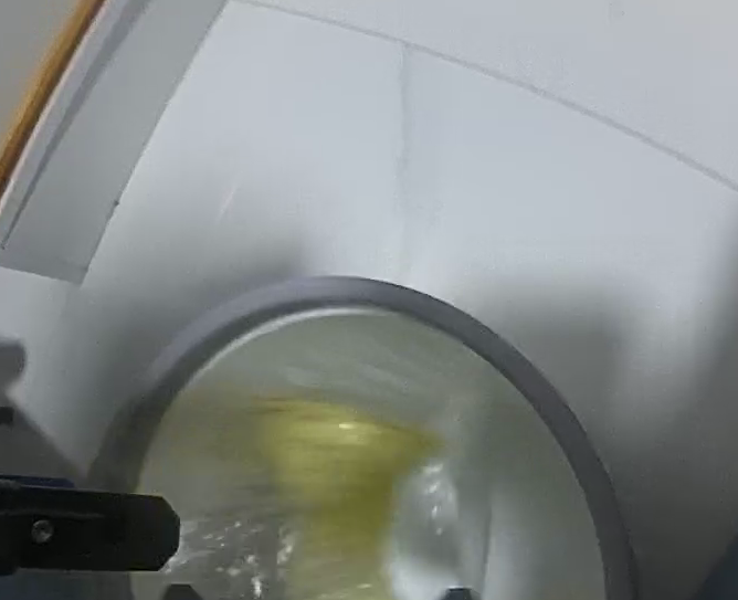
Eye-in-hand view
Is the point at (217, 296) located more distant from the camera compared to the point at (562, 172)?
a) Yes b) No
a
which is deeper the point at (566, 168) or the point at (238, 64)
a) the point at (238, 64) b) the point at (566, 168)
a
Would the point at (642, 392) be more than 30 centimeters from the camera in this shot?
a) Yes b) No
a
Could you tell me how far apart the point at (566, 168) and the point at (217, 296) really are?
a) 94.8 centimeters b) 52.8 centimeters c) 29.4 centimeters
c
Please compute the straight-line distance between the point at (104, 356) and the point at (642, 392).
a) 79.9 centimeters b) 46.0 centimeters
b
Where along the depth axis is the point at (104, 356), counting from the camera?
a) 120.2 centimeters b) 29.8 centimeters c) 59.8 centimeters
c
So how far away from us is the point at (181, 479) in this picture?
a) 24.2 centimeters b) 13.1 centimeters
a
